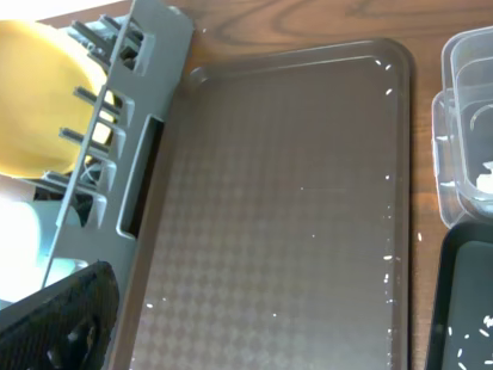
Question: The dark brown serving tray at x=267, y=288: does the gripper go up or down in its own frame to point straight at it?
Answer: down

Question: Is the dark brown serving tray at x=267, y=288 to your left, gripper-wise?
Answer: Yes.

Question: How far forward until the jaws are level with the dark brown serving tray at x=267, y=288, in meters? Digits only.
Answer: 0.219

